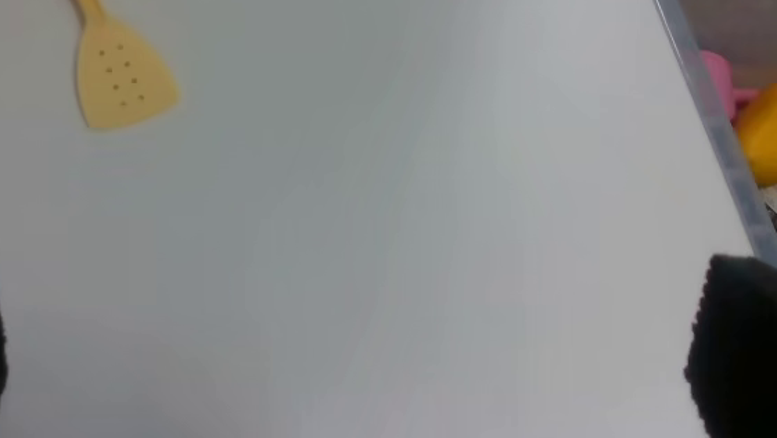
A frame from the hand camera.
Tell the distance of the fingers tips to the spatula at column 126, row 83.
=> The gap is 0.36 meters.
